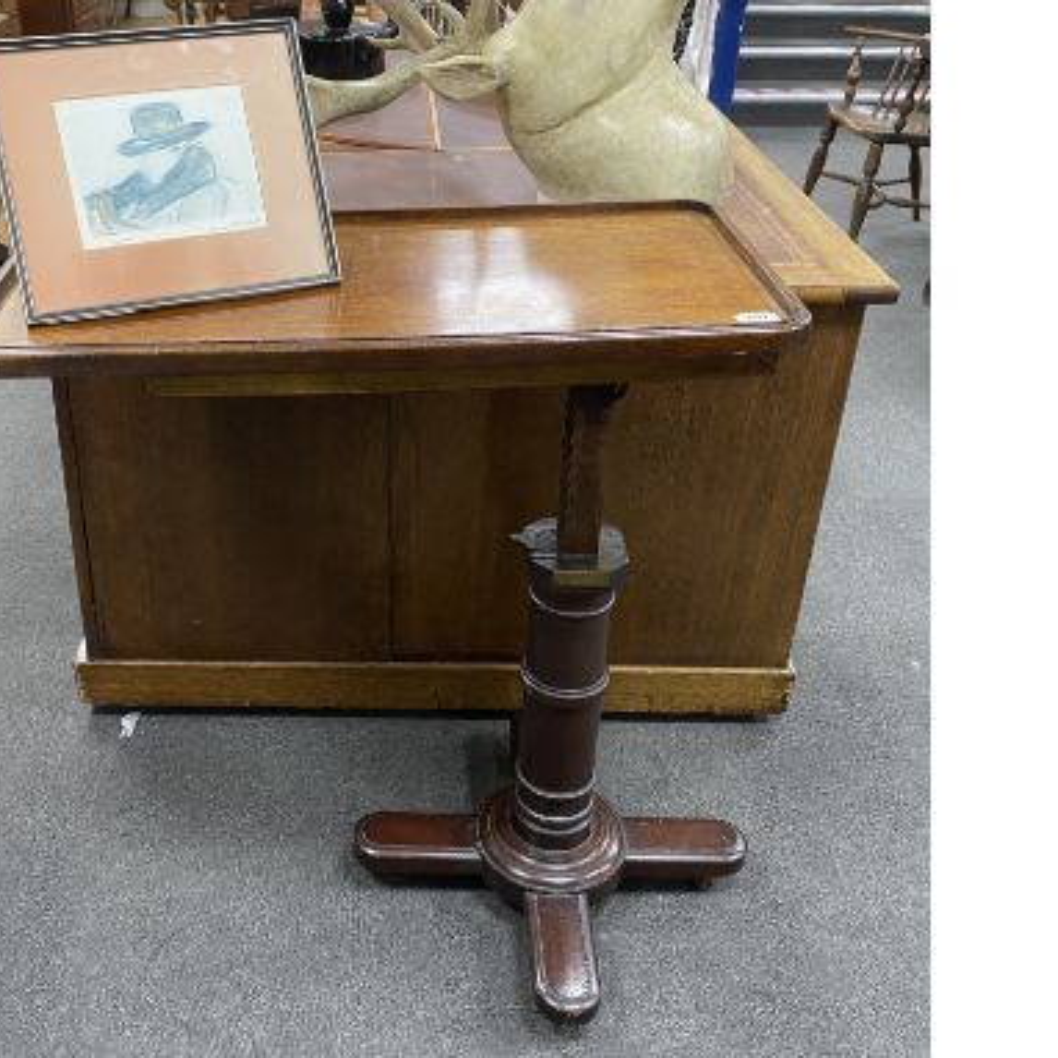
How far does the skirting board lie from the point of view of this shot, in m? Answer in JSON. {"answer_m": 2.32}
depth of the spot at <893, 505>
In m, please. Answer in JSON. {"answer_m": 2.96}
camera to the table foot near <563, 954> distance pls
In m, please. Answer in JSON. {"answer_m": 1.91}
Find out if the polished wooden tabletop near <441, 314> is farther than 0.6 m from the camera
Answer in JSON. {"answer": true}
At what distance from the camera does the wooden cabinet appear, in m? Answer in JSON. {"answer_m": 2.15}
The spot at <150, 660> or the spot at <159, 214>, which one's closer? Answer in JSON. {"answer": "spot at <159, 214>"}
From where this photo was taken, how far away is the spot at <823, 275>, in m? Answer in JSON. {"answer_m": 1.98}
